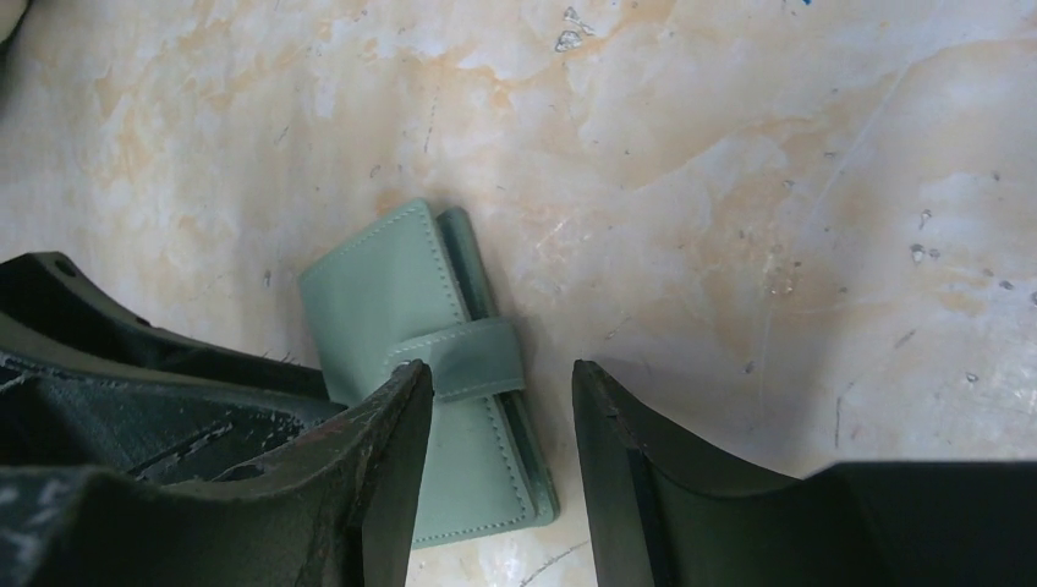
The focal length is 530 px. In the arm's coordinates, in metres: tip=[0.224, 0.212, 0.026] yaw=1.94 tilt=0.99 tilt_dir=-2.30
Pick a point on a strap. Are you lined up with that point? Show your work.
Strap: pixel (470, 354)
Where the gripper would land if it went straight down: (514, 367)
Offset right in the picture ≈ -0.012 m
Offset up in the picture ≈ 0.004 m
Picture right, in the arm's axes = (cos(yaw), sin(yaw)) = (cos(1.94), sin(1.94)) = (-0.361, 0.933)
Picture up, in the arm's axes = (-sin(yaw), cos(yaw)) = (-0.933, -0.361)
Move = offset right * picture right + offset up * picture up = -0.012 * (-0.361, 0.933) + 0.004 * (-0.933, -0.361) = (0.001, -0.013) m
New position = tip + move = (0.224, 0.212) + (0.001, -0.013) = (0.225, 0.199) m
Length of the move = sqrt(0.001^2 + (-0.013)^2) = 0.013 m
Lined up (within 0.02 m)? 0.013 < 0.02, so yes
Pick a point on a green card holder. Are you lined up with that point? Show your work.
Green card holder: pixel (398, 299)
Where the gripper would land if it went straight down: (514, 367)
Offset right in the picture ≈ -0.042 m
Offset up in the picture ≈ 0.019 m
Picture right, in the arm's axes = (cos(yaw), sin(yaw)) = (cos(1.94), sin(1.94)) = (-0.361, 0.933)
Picture up, in the arm's axes = (-sin(yaw), cos(yaw)) = (-0.933, -0.361)
Move = offset right * picture right + offset up * picture up = -0.042 * (-0.361, 0.933) + 0.019 * (-0.933, -0.361) = (-0.003, -0.046) m
New position = tip + move = (0.224, 0.212) + (-0.003, -0.046) = (0.221, 0.166) m
Length of the move = sqrt((-0.003)^2 + (-0.046)^2) = 0.046 m
Lined up (within 0.02 m)? 0.046 >= 0.02, so no
